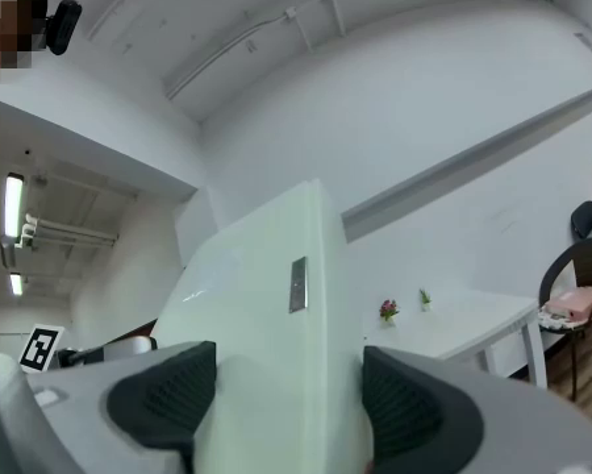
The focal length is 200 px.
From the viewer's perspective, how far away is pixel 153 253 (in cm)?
187.8

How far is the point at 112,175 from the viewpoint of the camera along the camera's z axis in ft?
3.21

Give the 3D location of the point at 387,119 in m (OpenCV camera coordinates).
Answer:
(0.613, -0.790, 1.173)

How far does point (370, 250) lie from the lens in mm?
1234

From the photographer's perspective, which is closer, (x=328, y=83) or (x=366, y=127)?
(x=366, y=127)

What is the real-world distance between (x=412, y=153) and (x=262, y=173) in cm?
102.7

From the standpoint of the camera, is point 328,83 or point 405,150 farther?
point 328,83

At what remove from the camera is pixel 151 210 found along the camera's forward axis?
6.694 ft

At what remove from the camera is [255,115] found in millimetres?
1607

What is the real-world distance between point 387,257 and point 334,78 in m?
1.46

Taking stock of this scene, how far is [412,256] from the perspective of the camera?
1.13 m

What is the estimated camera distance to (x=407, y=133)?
1.11 metres

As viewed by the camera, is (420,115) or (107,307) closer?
(420,115)

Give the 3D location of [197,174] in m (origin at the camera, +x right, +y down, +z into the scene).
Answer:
(-0.824, -0.538, 1.542)

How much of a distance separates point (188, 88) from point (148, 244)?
5.613 feet

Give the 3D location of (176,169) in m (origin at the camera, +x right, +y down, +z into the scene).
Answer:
(-0.884, -0.518, 1.314)

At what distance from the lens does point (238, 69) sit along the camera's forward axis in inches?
61.25

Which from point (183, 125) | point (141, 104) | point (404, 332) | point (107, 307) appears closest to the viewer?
point (404, 332)

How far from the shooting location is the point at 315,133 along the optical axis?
1348 mm

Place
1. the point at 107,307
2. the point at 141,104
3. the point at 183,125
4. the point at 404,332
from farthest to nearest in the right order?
the point at 107,307
the point at 183,125
the point at 141,104
the point at 404,332

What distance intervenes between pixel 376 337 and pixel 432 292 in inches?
16.98

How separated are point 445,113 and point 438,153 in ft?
1.09

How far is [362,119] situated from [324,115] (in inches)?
11.26
